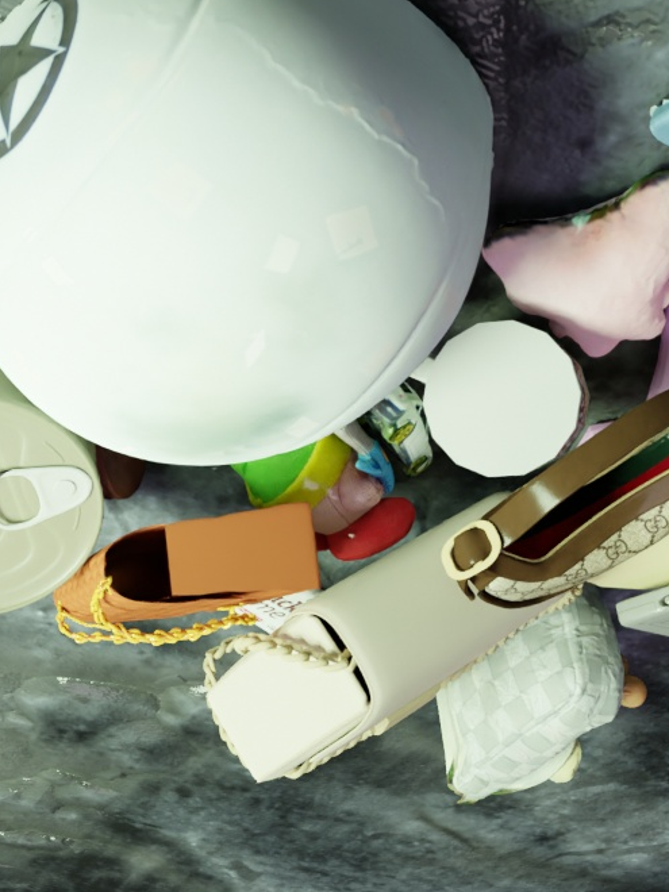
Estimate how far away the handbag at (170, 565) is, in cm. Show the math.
Edges: (54, 602), (316, 558)
Real size ≈ 14.5 cm
Size in pixels = √((316 − 54)² + (602 − 558)²) = 266 px
Focal length ≈ 1240 px
Distance from the camera = focal length × real size / size in pixels = 1240 × 14.5 / 266 = 67.6 cm
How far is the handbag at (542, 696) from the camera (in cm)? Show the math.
Edges: (446, 777), (620, 651)
Real size ≈ 15.0 cm
Size in pixels = √((620 − 446)² + (777 − 651)²) = 215 px
Distance from the camera = focal length × real size / size in pixels = 1240 × 15.0 / 215 = 86.5 cm
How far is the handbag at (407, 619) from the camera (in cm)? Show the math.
Edges: (245, 769), (567, 590)
Real size ≈ 22.2 cm
Size in pixels = √((567 − 245)² + (769 − 590)²) = 368 px
Distance from the camera = focal length × real size / size in pixels = 1240 × 22.2 / 368 = 74.8 cm
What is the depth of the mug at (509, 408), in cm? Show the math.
Edges: (422, 399), (586, 399)
Real size ≈ 8.4 cm
Size in pixels = 586 − 422 = 164 px
Distance from the camera = focal length × real size / size in pixels = 1240 × 8.4 / 164 = 63.5 cm
